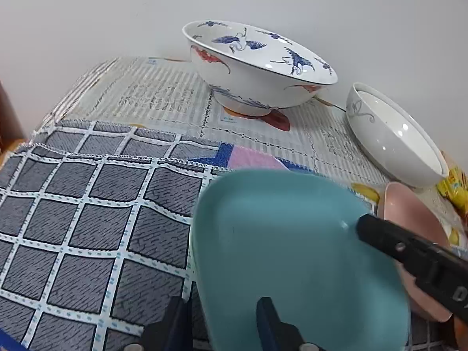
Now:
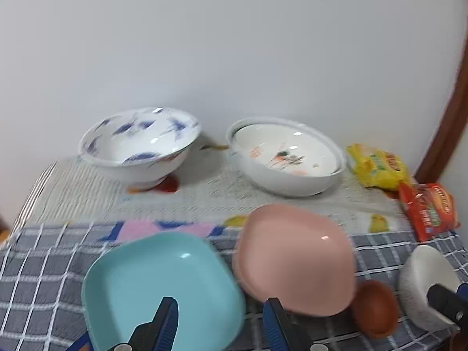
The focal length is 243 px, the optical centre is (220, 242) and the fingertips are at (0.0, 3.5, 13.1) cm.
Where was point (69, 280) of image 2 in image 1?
[148, 210]
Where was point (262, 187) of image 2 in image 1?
[373, 160]
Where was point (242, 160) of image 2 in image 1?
[372, 124]
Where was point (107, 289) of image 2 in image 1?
[221, 230]
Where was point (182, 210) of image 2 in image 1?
[302, 155]
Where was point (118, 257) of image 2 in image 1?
[241, 187]
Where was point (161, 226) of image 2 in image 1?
[286, 164]
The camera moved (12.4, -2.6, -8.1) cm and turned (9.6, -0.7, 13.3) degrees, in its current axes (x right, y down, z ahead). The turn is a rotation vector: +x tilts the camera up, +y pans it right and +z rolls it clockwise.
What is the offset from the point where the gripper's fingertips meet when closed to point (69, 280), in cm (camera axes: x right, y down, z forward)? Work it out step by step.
Match in image 1: (148, 210)
Lens distortion: too large to triangulate
Depth by eye ≈ 23.2 cm
Right of the camera ≈ -16.9 cm
Down from the camera ≈ 4.3 cm
From the fingertips = (right, down, depth) - fingertips = (-16.9, 4.3, 23.2) - (0.0, 3.5, 13.1) = (-16.9, 0.8, 10.1) cm
Would the fingertips close on that exact spot? no
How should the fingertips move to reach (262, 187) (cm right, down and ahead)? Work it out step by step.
Match in image 1: (373, 160)
Lens distortion: too large to triangulate
Depth by eye ≈ 35.1 cm
Right of the camera ≈ 6.2 cm
Down from the camera ≈ -8.2 cm
From the fingertips = (right, down, depth) - fingertips = (6.2, -8.2, 35.1) - (0.0, 3.5, 13.1) = (6.2, -11.7, 22.0) cm
Would the fingertips close on that exact spot? no
